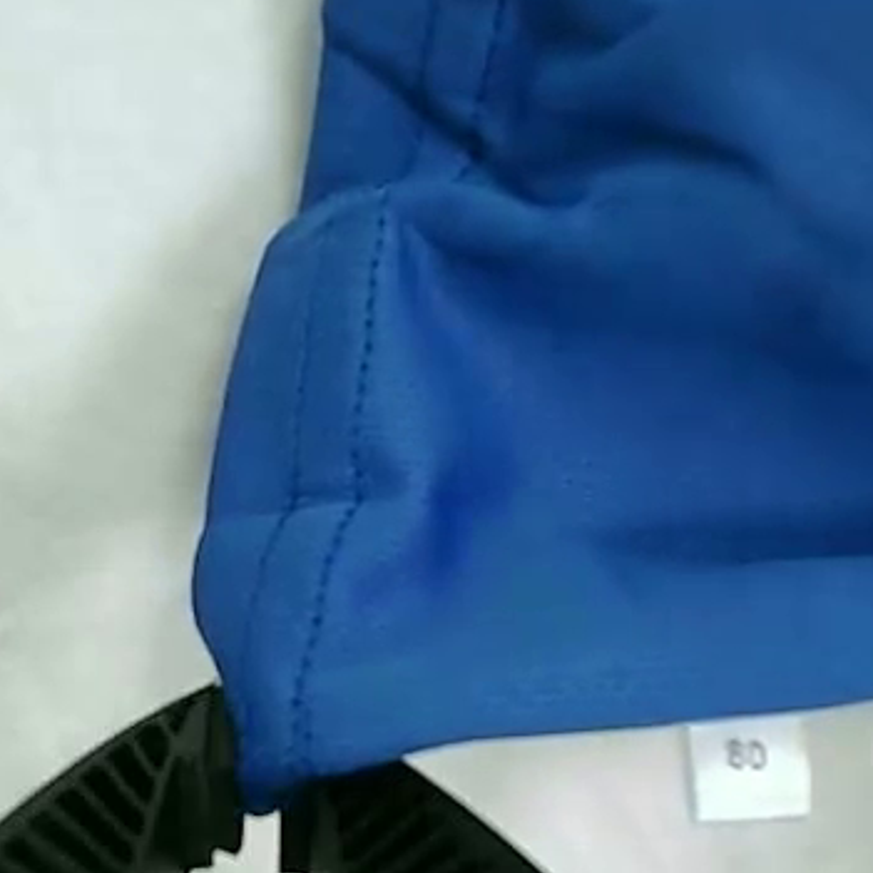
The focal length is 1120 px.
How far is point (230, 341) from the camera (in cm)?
15.8
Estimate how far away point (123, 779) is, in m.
0.113
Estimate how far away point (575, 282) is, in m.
0.145
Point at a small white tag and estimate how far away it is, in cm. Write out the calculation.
Position in the image: (747, 764)
Edges: (689, 772), (808, 764)
Apparent size = √((808 − 689)² + (772 − 764)²) = 119 px
Real size ≈ 1.8 cm
Distance from the camera = focal length × real size / apparent size = 1120 × 1.8 / 119 = 16.9 cm
